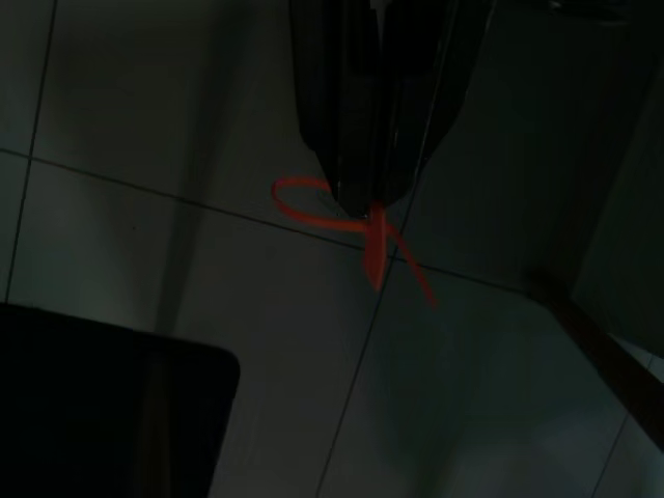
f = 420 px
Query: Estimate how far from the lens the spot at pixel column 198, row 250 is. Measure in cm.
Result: The depth is 69.0 cm.
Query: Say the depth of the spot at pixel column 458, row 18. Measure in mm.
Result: Depth: 65 mm.
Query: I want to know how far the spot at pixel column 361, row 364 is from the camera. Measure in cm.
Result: Depth: 74.3 cm.
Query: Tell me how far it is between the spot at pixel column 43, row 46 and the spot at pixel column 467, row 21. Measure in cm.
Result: Close to 77.4 cm.
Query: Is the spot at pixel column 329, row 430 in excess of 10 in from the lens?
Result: Yep
